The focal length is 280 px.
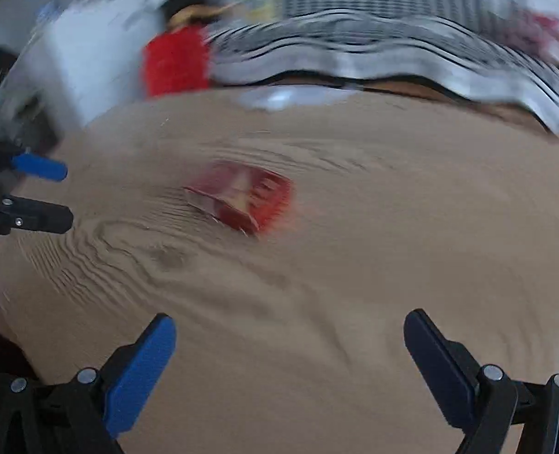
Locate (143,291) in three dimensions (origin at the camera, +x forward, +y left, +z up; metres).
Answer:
(0.205, 0.110, -0.051)

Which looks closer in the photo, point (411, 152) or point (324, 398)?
point (324, 398)

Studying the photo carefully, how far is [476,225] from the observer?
7.87 inches

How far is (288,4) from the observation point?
109.0 cm

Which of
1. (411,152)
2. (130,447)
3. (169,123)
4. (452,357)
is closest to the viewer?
(452,357)

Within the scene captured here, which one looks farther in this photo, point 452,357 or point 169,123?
point 169,123

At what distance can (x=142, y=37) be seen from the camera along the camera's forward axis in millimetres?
1223

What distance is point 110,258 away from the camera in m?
0.23

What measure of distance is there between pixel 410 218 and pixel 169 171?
0.27 m

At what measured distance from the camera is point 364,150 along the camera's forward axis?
28.8 centimetres

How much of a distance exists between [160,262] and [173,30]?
122.5 centimetres

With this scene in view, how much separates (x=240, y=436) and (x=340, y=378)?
68 mm

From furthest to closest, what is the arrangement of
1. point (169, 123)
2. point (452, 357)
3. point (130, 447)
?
point (169, 123)
point (130, 447)
point (452, 357)

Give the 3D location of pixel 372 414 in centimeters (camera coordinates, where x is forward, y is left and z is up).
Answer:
(12.5, -5.1, -10.4)

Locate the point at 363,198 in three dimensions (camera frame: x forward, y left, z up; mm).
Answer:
(240, -73, 26)

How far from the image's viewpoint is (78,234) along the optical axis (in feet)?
0.89

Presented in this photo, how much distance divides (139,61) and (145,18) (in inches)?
11.31

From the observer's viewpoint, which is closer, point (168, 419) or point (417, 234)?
point (168, 419)

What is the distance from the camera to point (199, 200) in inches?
9.83

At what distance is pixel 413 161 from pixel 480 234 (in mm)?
109

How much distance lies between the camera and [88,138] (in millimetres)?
492

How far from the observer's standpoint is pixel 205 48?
866 millimetres

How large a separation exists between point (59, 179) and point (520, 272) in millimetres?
410
